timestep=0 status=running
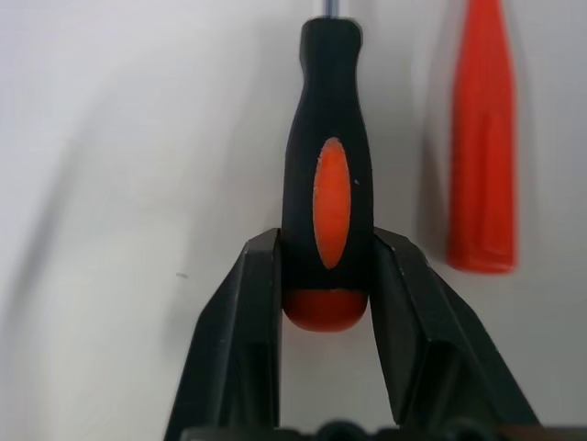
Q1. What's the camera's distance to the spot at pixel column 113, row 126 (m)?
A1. 0.115

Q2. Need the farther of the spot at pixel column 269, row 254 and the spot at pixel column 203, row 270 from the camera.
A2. spot at pixel column 203, row 270

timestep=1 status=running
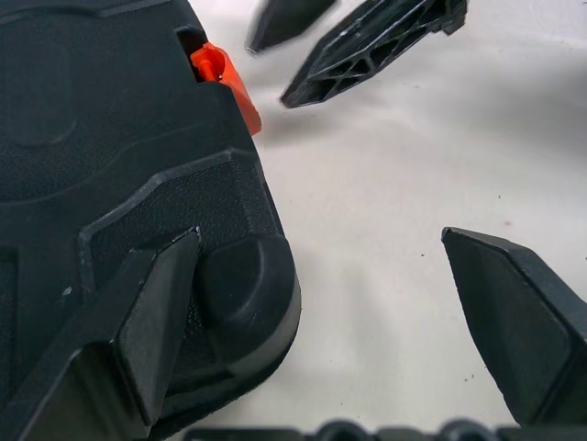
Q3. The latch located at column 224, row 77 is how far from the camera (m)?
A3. 0.143

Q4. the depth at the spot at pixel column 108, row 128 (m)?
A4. 0.120

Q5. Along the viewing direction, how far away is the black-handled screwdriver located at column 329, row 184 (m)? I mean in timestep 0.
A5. 0.084

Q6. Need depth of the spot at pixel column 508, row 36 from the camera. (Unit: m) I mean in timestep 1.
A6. 0.246

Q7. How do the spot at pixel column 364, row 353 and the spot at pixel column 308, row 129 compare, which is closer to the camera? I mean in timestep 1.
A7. spot at pixel column 364, row 353

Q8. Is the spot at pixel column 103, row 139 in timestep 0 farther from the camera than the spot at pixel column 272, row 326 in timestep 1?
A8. yep

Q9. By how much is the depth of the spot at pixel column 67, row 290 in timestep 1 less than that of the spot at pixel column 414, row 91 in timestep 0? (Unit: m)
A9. 0.025

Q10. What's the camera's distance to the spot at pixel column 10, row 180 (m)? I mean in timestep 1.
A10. 0.109

